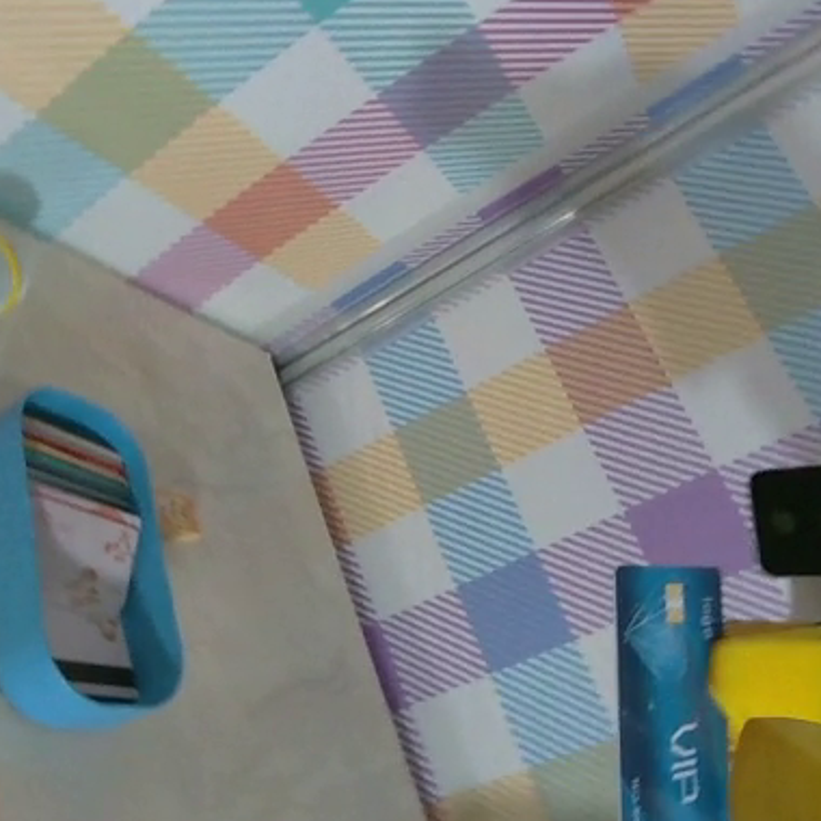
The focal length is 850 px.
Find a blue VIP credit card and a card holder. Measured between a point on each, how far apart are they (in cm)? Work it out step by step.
Blue VIP credit card: at (673, 733), depth ~ 22.6 cm
Card holder: at (29, 679), depth ~ 40.3 cm
Difference in the image plane ~ 24.2 cm
Depth difference = 40.3 - 22.6 = 17.7 cm
Straight-line distance = sqrt(difference in the image plane**2 + depth difference**2) = sqrt(24.2**2 + 17.7**2) = 30.0 cm
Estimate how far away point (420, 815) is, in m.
0.72
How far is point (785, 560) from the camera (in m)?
0.31
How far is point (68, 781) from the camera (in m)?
0.43
